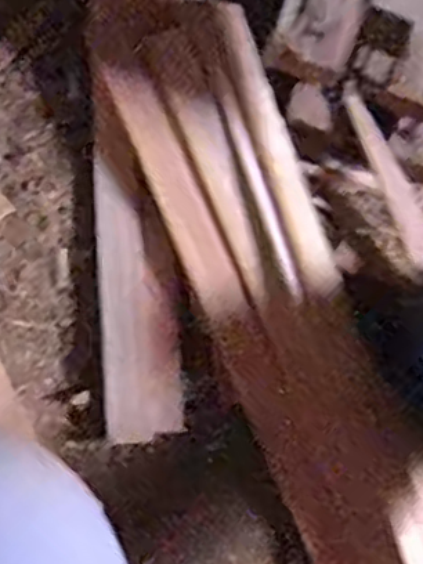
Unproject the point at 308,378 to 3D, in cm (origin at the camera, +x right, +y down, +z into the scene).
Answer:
(7.0, 7.0, 62.3)

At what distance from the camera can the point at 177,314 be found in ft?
2.107

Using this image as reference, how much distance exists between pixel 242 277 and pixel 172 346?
0.075m

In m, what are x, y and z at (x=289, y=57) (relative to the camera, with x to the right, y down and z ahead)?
(0.052, -0.152, 0.586)

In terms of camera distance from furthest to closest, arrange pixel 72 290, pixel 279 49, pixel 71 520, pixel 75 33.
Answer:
pixel 75 33
pixel 72 290
pixel 279 49
pixel 71 520

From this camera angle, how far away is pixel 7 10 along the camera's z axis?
2.384 feet

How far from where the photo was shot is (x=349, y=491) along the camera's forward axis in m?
0.595

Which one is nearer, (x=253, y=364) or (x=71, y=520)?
(x=71, y=520)

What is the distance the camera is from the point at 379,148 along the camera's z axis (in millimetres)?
699

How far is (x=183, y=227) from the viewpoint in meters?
0.662

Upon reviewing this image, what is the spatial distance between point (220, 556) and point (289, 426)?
0.102 metres

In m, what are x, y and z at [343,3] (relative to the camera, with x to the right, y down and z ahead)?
(0.088, -0.186, 0.584)

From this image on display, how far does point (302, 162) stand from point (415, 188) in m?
0.092

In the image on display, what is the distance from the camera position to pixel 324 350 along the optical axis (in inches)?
24.80

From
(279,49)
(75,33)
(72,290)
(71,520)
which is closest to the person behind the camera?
(71,520)

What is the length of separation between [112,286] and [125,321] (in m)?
0.029

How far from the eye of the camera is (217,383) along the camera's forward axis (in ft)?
2.058

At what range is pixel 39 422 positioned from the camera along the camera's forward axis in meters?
0.613

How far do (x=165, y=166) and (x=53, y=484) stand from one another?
1.149 feet

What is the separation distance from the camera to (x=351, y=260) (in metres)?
0.663

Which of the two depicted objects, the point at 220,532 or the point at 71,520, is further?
the point at 220,532

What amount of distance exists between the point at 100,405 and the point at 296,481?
150mm
